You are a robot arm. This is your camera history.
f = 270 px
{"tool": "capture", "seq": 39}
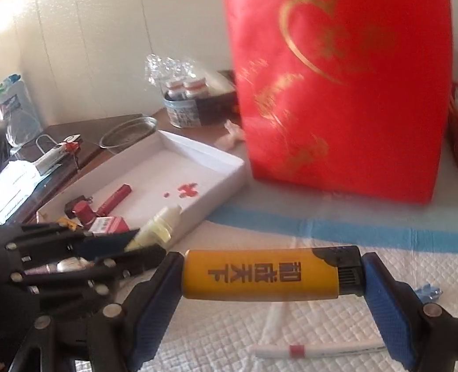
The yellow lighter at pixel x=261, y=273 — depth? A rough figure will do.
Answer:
4 in or so.
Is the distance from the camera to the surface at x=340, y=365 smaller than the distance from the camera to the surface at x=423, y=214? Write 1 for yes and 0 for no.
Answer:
1
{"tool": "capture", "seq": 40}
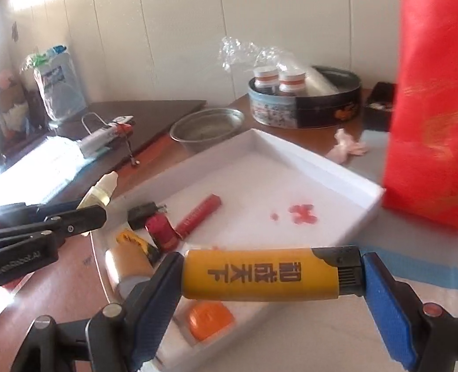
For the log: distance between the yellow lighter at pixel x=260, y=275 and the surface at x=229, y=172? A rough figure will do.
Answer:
About 13 in, straight-line.
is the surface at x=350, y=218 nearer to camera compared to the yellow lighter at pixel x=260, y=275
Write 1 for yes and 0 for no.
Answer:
0
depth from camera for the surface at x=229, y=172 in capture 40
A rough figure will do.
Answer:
It's 17 in away.
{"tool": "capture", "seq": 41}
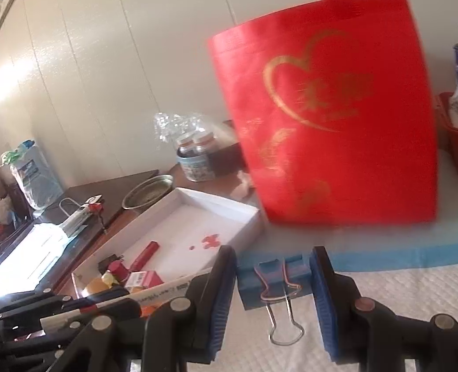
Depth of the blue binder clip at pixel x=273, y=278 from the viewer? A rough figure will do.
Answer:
Its depth is about 5 in.
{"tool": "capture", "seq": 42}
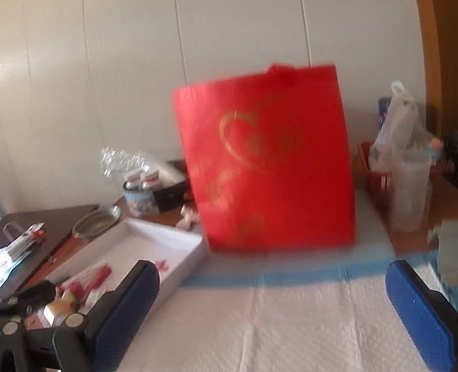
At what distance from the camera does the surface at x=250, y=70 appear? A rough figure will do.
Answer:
The camera is 30 in from the surface at x=250, y=70.
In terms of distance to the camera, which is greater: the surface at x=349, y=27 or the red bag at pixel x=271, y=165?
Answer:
The surface at x=349, y=27, I'd say.
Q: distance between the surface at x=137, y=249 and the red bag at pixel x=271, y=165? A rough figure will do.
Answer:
Around 14 in.
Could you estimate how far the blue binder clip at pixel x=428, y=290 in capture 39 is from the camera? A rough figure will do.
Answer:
8 in or so.
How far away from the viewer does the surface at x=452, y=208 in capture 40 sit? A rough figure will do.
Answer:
8 in, roughly.
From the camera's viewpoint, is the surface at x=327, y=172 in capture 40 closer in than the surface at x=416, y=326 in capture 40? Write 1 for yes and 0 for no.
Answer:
0
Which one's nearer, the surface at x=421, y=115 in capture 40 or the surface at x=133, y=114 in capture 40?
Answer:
The closer one is the surface at x=421, y=115 in capture 40.
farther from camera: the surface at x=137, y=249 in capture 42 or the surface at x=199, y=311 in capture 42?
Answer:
The surface at x=137, y=249 in capture 42 is further.
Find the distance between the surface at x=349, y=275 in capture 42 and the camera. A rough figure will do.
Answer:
Maybe 14 in.
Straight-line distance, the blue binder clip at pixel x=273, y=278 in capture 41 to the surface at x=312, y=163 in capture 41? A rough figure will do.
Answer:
Looks like 8 in.
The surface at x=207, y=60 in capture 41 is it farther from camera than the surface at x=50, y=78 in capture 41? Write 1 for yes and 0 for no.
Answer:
0
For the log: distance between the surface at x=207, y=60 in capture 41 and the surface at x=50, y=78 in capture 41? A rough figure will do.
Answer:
Around 38 in, point to point.
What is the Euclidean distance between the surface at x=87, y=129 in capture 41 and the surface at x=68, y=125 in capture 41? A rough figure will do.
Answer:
Roughly 7 in.
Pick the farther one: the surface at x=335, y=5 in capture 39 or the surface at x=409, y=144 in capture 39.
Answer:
Farther: the surface at x=409, y=144 in capture 39
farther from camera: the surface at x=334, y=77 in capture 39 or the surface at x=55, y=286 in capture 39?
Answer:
That would be the surface at x=334, y=77 in capture 39.
